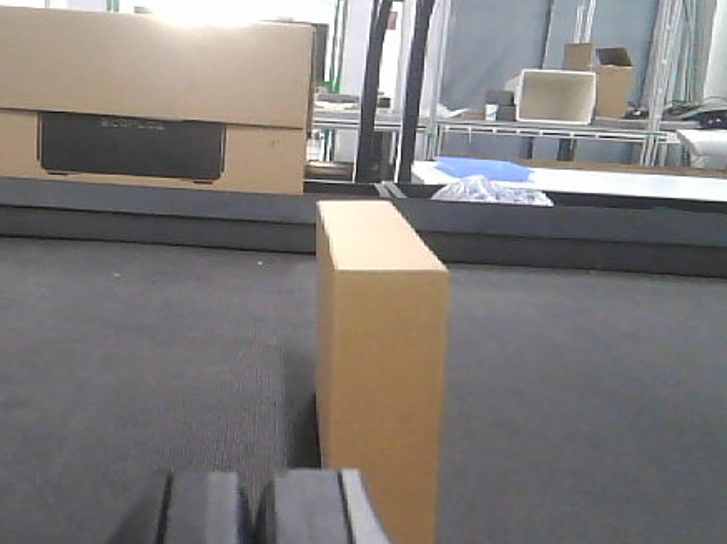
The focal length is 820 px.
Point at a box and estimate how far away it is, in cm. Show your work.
Location: (97, 97)
Edges: (124, 181), (134, 15)
Size in the image = √((134 - 124)² + (181 - 15)²) = 166 px
Real size ≈ 21.4 cm
Distance = focal length × real size / size in the image = 820 × 21.4 / 166 = 105.7 cm
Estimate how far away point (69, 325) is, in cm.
76.2
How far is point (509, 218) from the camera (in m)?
1.082
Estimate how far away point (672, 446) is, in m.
0.581
